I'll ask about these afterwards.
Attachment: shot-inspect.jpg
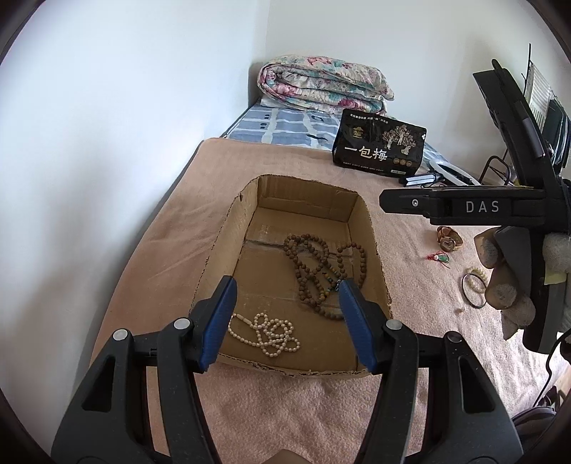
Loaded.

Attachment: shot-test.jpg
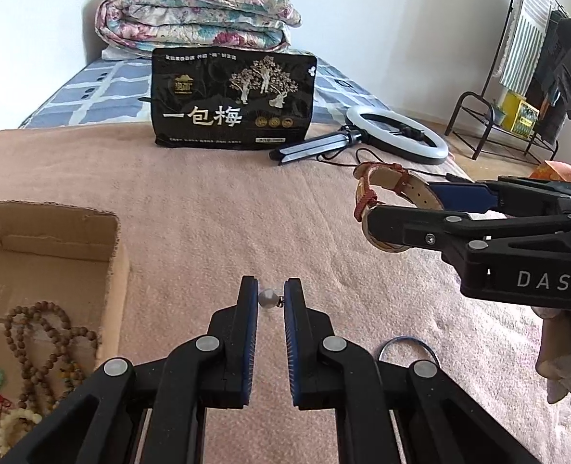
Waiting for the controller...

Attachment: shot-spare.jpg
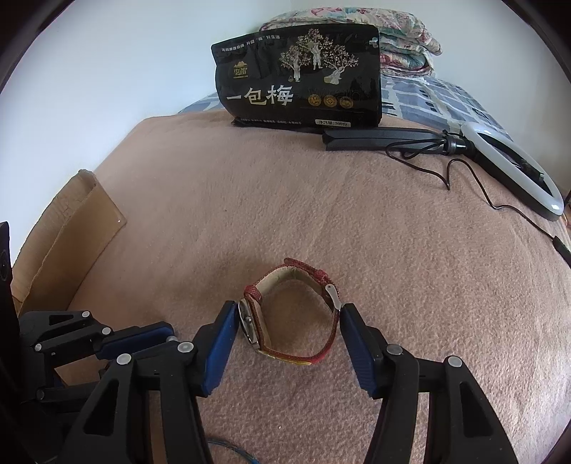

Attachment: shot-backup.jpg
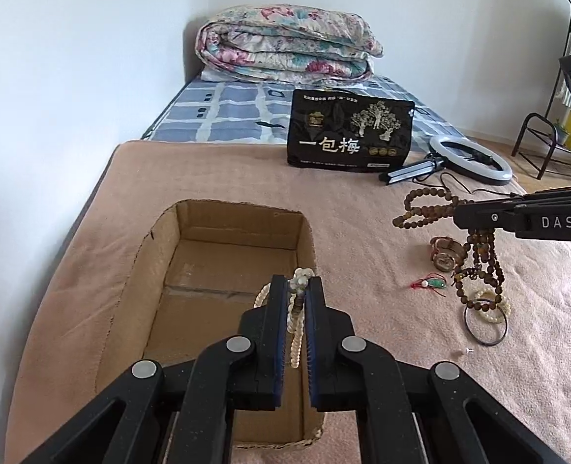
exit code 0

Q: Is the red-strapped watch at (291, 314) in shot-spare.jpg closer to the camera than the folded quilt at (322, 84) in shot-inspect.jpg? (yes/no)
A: Yes
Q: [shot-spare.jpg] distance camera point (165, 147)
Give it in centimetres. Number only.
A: 31.2
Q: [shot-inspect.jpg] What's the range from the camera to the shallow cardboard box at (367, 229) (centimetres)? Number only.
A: 27.4
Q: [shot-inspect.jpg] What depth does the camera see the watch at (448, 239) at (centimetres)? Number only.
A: 33.3
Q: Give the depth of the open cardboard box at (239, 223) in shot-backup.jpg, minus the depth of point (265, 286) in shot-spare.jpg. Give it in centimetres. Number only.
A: 24.0
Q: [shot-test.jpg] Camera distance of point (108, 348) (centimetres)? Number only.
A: 15.3
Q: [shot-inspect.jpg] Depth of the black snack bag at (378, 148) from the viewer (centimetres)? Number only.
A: 48.6
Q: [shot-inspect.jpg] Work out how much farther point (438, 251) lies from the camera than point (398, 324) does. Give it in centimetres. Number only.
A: 26.2
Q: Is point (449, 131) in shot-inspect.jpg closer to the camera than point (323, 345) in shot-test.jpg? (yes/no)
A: No
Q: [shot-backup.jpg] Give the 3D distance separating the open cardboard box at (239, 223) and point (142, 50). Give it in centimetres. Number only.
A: 54.7
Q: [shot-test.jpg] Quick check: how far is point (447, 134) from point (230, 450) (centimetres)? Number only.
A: 216.6
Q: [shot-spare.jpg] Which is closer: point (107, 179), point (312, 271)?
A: point (312, 271)
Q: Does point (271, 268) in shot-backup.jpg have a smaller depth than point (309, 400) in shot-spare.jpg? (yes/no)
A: No
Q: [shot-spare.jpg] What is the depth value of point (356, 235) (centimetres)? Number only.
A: 16.3
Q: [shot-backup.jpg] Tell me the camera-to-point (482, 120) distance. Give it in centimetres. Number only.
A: 173.2
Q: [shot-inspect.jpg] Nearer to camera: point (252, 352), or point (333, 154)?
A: point (252, 352)
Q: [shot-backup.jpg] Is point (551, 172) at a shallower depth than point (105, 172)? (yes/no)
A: No
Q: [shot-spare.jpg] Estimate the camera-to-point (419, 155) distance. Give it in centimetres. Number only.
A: 22.2
